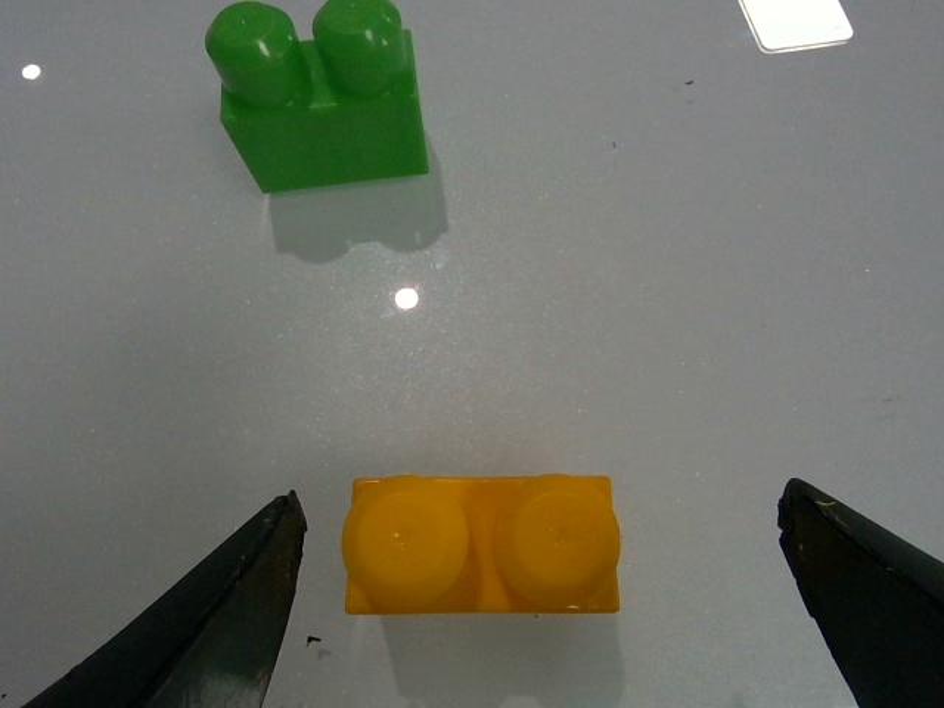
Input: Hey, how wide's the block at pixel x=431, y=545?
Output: around 2.8 centimeters
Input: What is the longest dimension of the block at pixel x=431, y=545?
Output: around 5.6 centimeters
